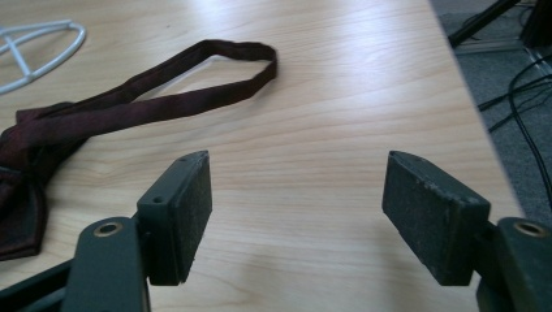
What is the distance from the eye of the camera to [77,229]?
5.81 inches

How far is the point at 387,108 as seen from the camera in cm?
15.5

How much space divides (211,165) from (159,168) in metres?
0.032

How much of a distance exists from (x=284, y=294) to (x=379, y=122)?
97mm

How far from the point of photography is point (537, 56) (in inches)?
41.44

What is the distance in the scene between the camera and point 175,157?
165 millimetres

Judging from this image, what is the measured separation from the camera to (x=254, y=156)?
154mm

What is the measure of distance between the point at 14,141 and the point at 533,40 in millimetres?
1438

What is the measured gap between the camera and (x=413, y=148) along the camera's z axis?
13.6 cm

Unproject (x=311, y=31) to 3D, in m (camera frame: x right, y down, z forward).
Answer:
(0.029, -0.098, 0.223)

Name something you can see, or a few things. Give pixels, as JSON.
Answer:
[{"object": "bow tie", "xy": [39, 142]}]

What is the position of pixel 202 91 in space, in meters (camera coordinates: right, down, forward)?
(-0.042, -0.037, 0.163)

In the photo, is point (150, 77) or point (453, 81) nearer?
point (453, 81)

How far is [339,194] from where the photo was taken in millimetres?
129

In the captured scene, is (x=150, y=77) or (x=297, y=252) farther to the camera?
(x=150, y=77)

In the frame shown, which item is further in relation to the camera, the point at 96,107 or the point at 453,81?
the point at 96,107

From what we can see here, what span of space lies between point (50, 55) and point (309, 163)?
1.077ft

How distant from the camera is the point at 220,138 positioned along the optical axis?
0.553 ft
